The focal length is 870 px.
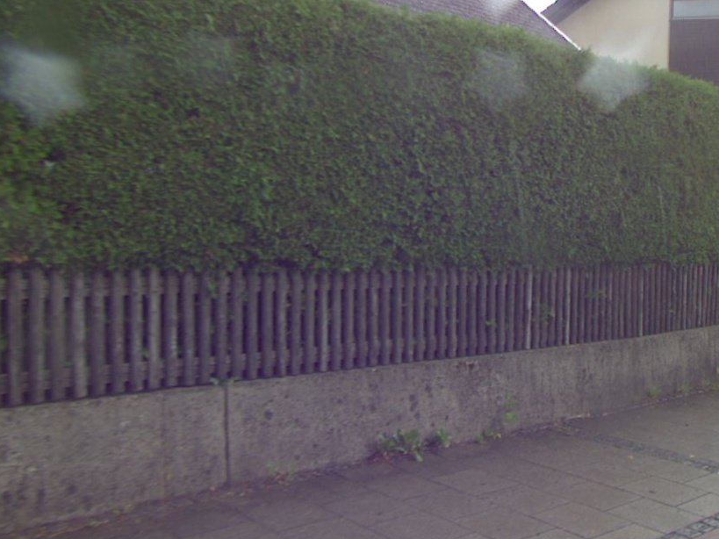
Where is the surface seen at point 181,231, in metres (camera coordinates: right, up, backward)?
(-0.85, 0.18, -4.30)

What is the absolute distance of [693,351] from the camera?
7312 millimetres

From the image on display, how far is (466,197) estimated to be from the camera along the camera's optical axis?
5406 mm

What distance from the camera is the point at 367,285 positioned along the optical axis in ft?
17.0

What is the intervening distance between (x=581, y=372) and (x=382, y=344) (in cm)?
184

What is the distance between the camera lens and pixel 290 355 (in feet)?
15.7

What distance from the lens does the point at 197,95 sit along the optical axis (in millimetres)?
4244

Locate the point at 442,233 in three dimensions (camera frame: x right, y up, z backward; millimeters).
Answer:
(523, 219, -5338)

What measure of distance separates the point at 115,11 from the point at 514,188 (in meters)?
2.75

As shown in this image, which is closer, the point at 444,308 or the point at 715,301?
the point at 444,308

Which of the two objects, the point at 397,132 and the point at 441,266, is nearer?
the point at 397,132

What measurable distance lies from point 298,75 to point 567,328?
2.78 meters

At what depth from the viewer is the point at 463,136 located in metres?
5.34

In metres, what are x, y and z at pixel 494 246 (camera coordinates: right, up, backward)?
(0.89, 0.15, -5.64)

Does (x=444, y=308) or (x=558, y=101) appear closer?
(x=444, y=308)

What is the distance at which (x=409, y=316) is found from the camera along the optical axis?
528cm

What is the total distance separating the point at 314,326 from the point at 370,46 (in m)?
1.72

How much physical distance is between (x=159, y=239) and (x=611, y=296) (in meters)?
3.71

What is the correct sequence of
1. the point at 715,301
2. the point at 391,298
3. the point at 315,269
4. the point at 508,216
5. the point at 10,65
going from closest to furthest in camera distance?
the point at 10,65, the point at 315,269, the point at 391,298, the point at 508,216, the point at 715,301

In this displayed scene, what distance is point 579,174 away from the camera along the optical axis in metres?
6.11

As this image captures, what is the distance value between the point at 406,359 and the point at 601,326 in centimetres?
200

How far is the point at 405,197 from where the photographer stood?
5.12 m

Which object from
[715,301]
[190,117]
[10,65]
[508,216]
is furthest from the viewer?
[715,301]
